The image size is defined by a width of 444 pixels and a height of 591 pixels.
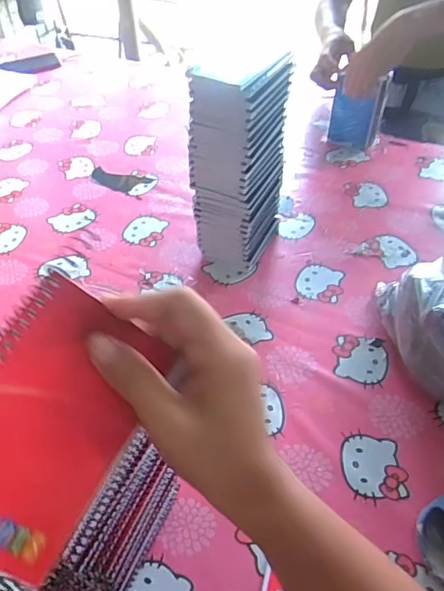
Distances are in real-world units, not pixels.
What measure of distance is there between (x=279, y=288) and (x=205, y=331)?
0.55 metres

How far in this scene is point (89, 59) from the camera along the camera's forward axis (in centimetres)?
140.5

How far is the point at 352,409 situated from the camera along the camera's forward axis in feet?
1.97

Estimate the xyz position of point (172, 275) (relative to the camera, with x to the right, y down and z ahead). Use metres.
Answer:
(-0.082, -0.028, 0.791)

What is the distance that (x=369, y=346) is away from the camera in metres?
0.68

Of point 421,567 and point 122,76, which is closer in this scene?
point 421,567

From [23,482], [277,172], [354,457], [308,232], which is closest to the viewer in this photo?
[23,482]

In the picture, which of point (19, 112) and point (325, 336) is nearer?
point (325, 336)

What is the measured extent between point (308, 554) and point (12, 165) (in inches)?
40.47

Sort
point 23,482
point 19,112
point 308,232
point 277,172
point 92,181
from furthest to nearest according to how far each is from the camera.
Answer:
point 19,112
point 92,181
point 308,232
point 277,172
point 23,482

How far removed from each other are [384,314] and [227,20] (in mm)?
1532

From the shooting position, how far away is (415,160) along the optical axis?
3.381 ft

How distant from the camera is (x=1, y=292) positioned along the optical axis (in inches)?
30.63

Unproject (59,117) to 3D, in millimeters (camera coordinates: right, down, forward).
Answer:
(-388, -413, 1189)

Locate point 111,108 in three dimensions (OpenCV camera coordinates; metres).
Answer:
(-0.271, -0.441, 1.218)

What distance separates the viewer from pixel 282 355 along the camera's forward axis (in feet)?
2.20

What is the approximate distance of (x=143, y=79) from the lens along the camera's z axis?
1333 millimetres

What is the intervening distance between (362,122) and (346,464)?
0.72 m

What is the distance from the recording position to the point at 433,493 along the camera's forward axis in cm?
52.2

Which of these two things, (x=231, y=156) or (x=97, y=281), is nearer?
(x=231, y=156)

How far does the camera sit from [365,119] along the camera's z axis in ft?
3.32

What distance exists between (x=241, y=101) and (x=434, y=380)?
0.41 metres

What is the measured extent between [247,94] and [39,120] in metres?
0.76
